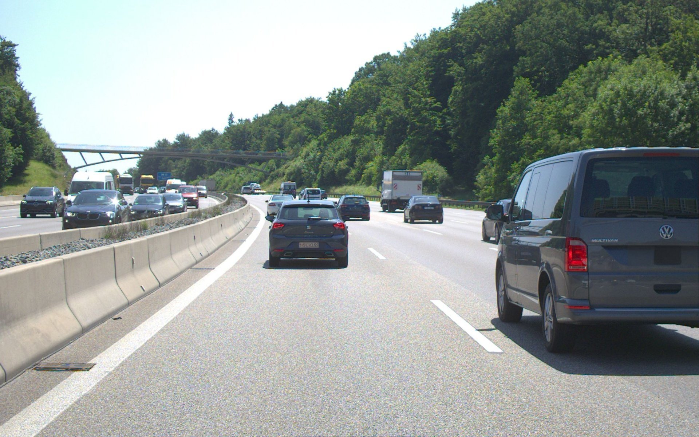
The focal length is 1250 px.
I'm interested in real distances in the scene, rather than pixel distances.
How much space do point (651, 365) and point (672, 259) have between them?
66.5 inches

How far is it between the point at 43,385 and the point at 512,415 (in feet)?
12.7

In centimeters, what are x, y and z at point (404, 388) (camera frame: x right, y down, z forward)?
(46, 139, 1002)

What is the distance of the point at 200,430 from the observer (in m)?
8.17

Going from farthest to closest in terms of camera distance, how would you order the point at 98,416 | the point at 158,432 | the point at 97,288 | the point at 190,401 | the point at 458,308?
the point at 458,308 > the point at 97,288 > the point at 190,401 > the point at 98,416 > the point at 158,432

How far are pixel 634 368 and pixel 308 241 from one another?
13.9 m

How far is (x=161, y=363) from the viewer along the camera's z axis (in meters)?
11.4

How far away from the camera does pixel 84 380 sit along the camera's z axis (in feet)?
33.9

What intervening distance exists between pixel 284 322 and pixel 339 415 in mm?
6320

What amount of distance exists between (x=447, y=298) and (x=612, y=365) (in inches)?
332

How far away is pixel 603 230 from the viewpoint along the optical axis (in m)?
10.3

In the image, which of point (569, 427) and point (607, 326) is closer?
point (569, 427)

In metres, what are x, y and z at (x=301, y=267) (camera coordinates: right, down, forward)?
(-0.99, 1.13, 26.85)

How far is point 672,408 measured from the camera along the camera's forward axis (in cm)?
928

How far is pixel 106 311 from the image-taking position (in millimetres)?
14629

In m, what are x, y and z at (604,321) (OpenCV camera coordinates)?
(2.08, 0.87, 10.09)

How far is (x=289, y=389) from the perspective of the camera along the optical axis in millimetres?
9937

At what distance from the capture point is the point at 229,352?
12.2 m

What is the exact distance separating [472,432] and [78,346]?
5.58 meters

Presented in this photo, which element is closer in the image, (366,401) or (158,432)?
(158,432)

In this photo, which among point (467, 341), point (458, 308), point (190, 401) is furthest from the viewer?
point (458, 308)

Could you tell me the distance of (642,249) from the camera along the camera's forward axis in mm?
10065

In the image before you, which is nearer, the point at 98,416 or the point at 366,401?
the point at 98,416
